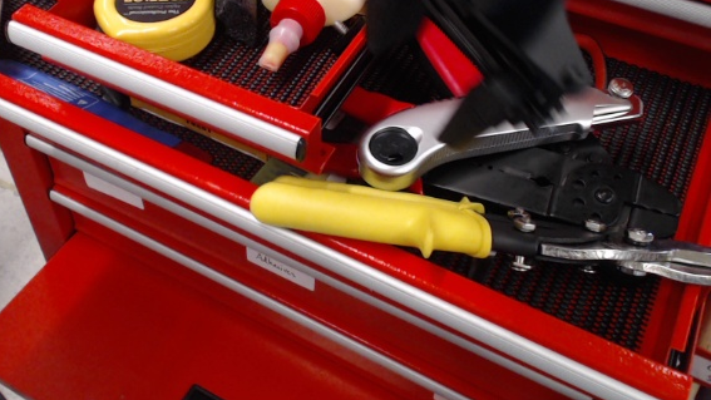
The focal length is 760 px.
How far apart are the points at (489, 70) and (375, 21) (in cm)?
5.9
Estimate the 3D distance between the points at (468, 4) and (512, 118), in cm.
4.5
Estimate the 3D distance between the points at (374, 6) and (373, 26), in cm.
1.5
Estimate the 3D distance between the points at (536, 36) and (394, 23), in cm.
8.3
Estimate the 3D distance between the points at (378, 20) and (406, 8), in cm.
1.5
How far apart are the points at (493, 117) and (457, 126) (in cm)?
2.4
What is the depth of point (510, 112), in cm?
25.3
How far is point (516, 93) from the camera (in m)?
0.247
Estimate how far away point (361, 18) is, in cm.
30.4
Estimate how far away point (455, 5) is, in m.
0.266
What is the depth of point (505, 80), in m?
0.249
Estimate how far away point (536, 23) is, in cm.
24.4
